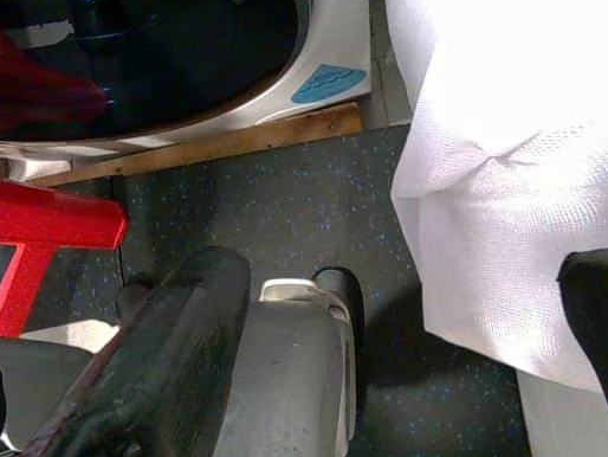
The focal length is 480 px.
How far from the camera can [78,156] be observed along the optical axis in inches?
31.18

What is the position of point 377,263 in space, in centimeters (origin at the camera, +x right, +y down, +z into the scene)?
(9.7, 4.6, 61.8)

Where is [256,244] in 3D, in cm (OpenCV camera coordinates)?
(-6.3, 2.2, 64.5)

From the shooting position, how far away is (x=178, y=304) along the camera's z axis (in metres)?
0.07

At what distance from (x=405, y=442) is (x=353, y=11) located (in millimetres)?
513

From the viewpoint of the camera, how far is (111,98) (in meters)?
0.64

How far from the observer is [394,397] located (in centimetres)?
60.8

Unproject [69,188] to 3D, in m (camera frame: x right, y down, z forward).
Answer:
(-0.350, -0.059, 0.731)

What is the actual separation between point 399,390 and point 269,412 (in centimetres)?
51.7

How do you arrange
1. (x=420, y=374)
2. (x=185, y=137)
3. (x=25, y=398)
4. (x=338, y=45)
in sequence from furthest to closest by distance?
(x=185, y=137) → (x=420, y=374) → (x=338, y=45) → (x=25, y=398)

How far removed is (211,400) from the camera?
73mm

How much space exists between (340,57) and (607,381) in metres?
0.51

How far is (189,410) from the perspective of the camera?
0.214 feet

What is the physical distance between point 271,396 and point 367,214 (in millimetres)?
496

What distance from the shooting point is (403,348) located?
1.993 feet

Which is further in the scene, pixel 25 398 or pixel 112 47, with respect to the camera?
pixel 112 47

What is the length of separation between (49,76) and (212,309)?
63.6 cm

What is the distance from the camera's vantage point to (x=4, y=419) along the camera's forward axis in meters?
0.34

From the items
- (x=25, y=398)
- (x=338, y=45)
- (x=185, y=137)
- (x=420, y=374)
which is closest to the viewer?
(x=25, y=398)

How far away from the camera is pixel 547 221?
13.8 centimetres

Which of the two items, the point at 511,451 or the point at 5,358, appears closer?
the point at 5,358

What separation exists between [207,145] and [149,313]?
0.70 meters
